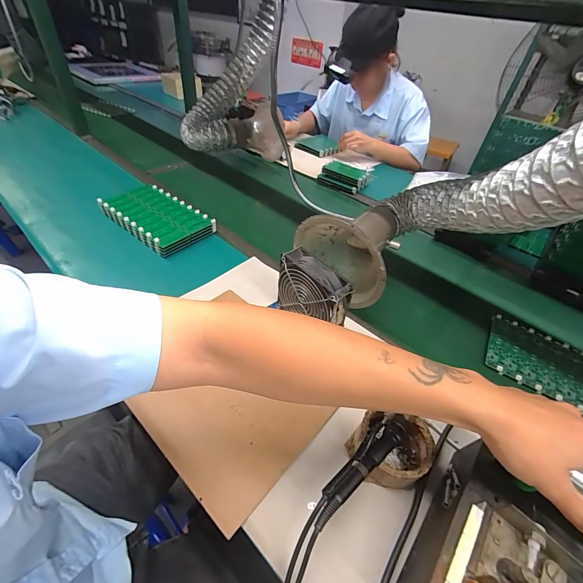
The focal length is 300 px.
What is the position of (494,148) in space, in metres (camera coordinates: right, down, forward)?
(0.441, -0.310, 0.651)

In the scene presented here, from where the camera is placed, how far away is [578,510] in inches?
9.38

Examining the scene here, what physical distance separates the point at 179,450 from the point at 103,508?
239 mm

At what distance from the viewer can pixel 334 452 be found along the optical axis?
14.69 inches

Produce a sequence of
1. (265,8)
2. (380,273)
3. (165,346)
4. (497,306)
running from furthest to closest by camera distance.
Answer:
(265,8) > (497,306) > (380,273) > (165,346)

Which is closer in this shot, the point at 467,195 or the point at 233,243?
the point at 467,195

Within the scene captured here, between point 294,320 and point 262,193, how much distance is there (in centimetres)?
70.8

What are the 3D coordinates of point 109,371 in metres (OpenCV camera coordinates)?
(-0.131, 0.058, 0.216)

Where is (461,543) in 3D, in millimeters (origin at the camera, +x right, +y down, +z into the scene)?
(145, 215, 256)

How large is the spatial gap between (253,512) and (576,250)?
29.38 inches

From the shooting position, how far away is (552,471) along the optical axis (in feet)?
0.746

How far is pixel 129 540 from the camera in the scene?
42.8 centimetres

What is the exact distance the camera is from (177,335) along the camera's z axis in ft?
0.778

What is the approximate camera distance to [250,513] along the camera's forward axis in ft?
1.053

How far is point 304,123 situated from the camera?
1.309m

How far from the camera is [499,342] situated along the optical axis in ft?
1.714

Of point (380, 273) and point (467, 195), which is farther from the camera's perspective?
point (380, 273)

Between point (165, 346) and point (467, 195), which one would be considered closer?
point (165, 346)

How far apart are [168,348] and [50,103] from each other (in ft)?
4.148

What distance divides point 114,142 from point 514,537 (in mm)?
1388

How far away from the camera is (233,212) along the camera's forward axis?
794mm

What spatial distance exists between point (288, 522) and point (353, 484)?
9.1 cm

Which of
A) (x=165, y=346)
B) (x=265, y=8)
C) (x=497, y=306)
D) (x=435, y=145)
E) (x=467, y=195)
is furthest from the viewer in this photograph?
(x=435, y=145)
